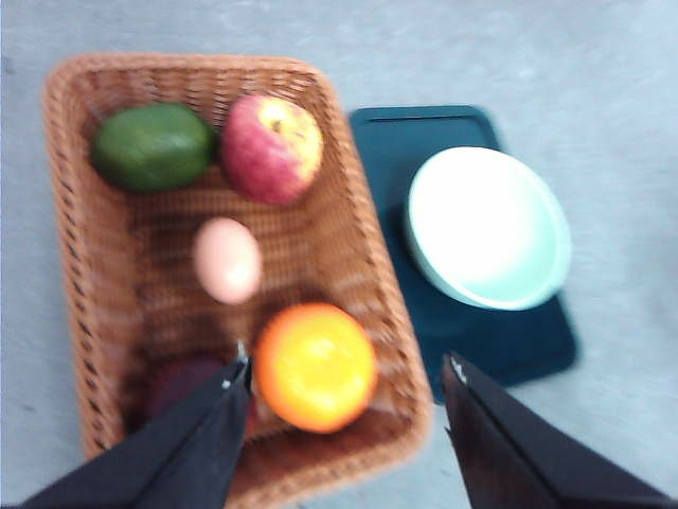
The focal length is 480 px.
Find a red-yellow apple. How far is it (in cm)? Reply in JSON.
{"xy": [271, 138], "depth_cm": 32.1}
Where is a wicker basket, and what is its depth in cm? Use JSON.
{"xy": [142, 313], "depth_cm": 32.5}
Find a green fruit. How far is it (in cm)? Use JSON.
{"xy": [156, 147], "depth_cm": 31.4}
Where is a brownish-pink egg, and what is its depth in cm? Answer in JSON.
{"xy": [227, 255], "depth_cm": 31.8}
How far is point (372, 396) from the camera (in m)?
0.337
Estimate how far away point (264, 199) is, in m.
0.351
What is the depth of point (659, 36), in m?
0.671
